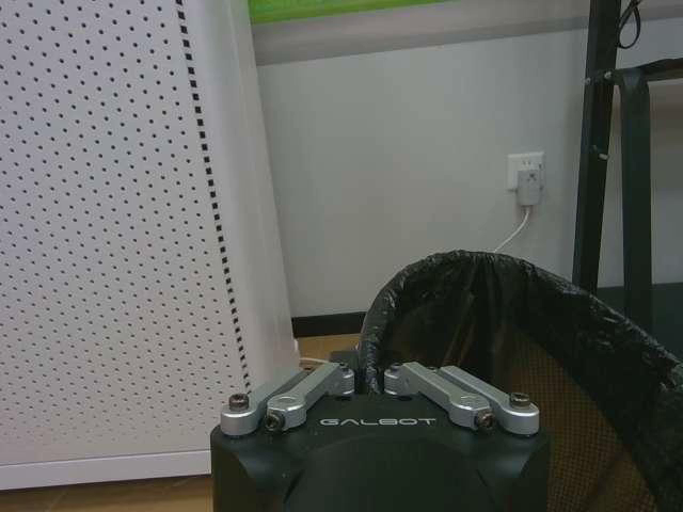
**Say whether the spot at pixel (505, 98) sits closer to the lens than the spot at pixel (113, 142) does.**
Nope.

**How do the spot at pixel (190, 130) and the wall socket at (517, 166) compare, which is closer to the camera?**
For the spot at pixel (190, 130) versus the wall socket at (517, 166), closer to the camera is the spot at pixel (190, 130).

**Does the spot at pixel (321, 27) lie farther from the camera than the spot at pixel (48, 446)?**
Yep.

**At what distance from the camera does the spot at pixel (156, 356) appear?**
The distance from the camera to the spot at pixel (156, 356) is 56.6 cm.

